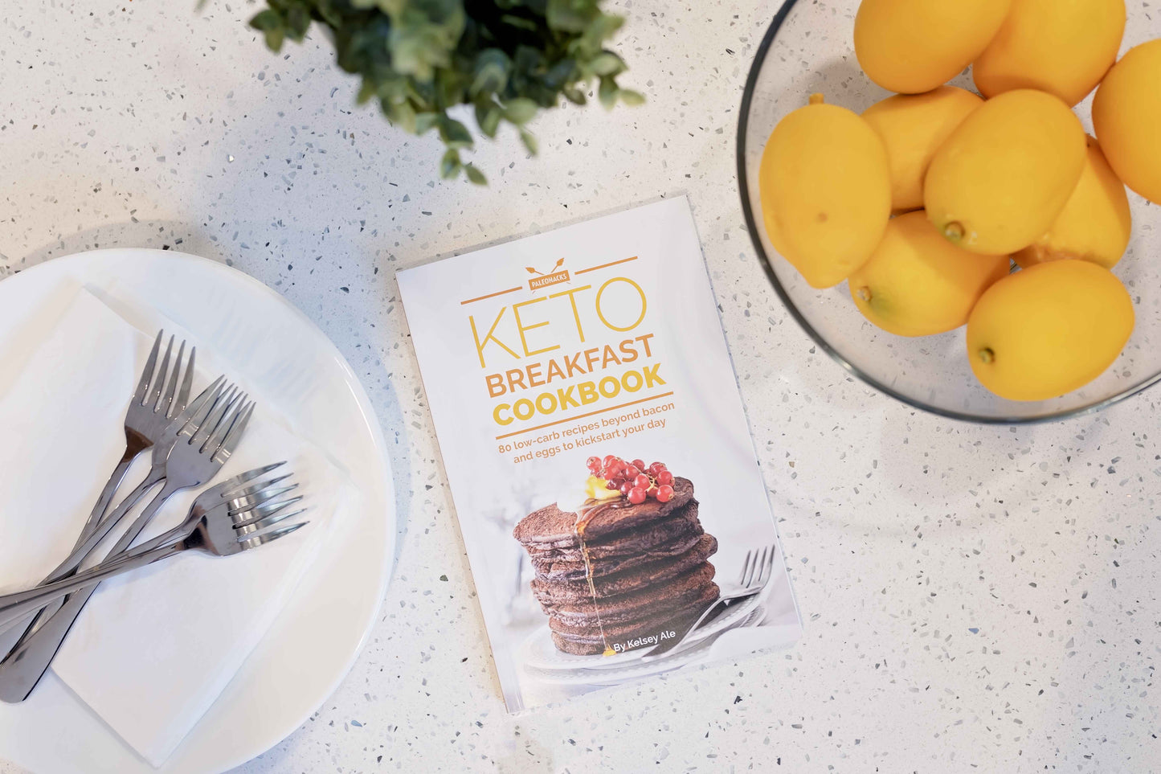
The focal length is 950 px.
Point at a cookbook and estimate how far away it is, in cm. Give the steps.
Pixel: (600, 455)
Edges: (541, 235), (656, 671)
Apparent size = sqrt((656 - 541)**2 + (671 - 235)**2) = 451 px
Physical size ~ 24.2 cm
Distance = focal length * physical size / apparent size = 950 * 24.2 / 451 = 51.0 cm
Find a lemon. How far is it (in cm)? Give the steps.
Pixel: (823, 190)
Edges: (819, 96), (828, 286)
Apparent size = sqrt((828 - 819)**2 + (286 - 96)**2) = 190 px
Physical size ~ 7.5 cm
Distance = focal length * physical size / apparent size = 950 * 7.5 / 190 = 37.5 cm
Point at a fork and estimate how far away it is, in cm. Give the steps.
Pixel: (146, 416)
Edges: (77, 546), (184, 341)
Apparent size = sqrt((184 - 77)**2 + (546 - 341)**2) = 231 px
Physical size ~ 11.5 cm
Distance = focal length * physical size / apparent size = 950 * 11.5 / 231 = 47.3 cm
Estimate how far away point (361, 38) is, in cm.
29.8
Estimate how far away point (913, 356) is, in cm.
42.5
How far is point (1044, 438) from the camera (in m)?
0.515
